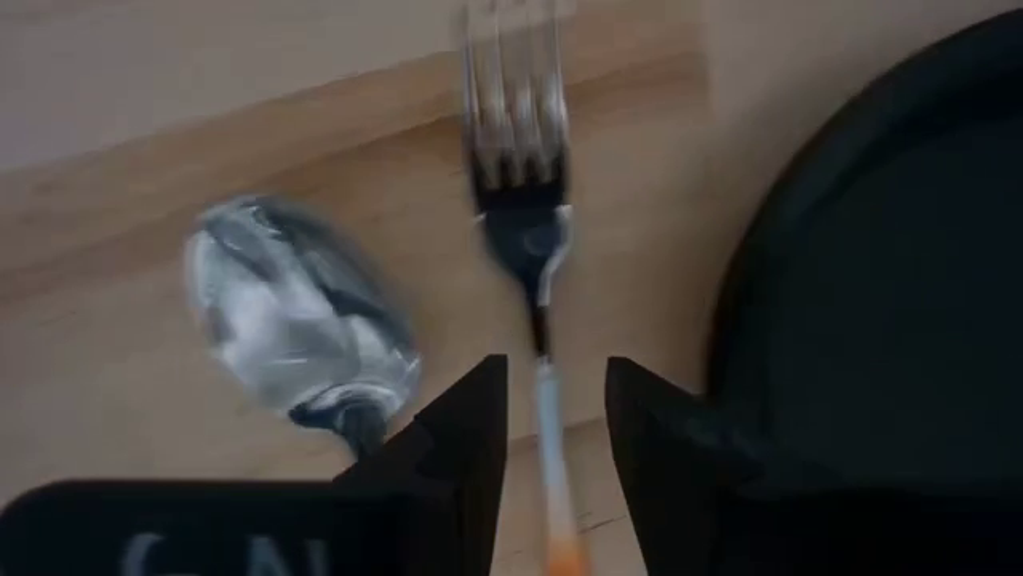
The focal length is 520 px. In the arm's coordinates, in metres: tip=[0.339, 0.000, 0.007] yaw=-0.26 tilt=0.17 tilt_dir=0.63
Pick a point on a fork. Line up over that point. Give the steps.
Fork: at (517, 117)
Where the gripper would land: (550, 356)
Offset right in the picture ≈ -0.008 m
Offset up in the picture ≈ 0.055 m
Picture right, in the arm's axes = (cos(yaw), sin(yaw)) = (cos(-0.26), sin(-0.26)) = (0.966, -0.257)
Picture up, in the arm's axes = (-sin(yaw), cos(yaw)) = (0.257, 0.966)
Move = offset right * picture right + offset up * picture up = -0.008 * (0.966, -0.257) + 0.055 * (0.257, 0.966) = (0.006, 0.055) m
Goal = tip + move = (0.339, 0.000) + (0.006, 0.055) = (0.345, 0.055) m
Distance to move = sqrt(0.006^2 + 0.055^2) = 0.055 m
Lined up before the move (within 0.02 m)? 0.055 >= 0.02, so no
